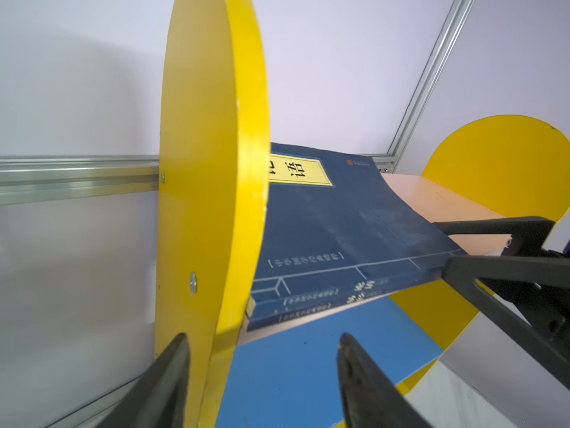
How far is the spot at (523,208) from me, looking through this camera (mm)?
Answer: approx. 400 mm
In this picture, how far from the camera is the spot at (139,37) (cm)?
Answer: approx. 21.3 cm
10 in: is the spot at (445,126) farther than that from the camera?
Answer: yes
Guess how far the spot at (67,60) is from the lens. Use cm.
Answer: approx. 18.7 cm
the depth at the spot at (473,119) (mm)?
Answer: approx. 586 mm
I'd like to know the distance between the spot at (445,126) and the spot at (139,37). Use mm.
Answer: approx. 674 mm
